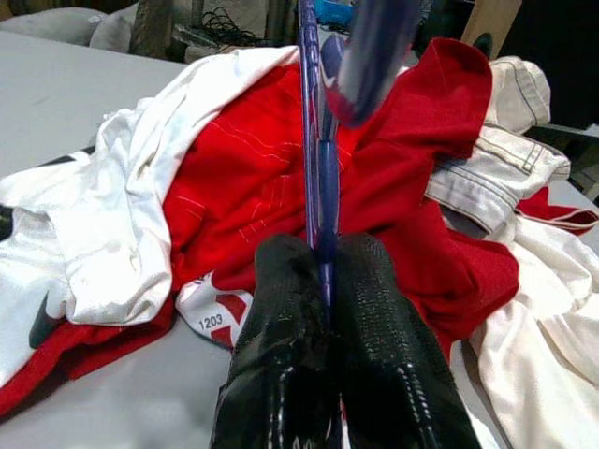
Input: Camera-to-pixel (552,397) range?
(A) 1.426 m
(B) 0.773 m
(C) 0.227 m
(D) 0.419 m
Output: (C)
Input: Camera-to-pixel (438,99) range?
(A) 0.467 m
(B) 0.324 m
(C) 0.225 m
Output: (B)
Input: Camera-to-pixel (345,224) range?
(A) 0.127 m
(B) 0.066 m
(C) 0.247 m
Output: (C)
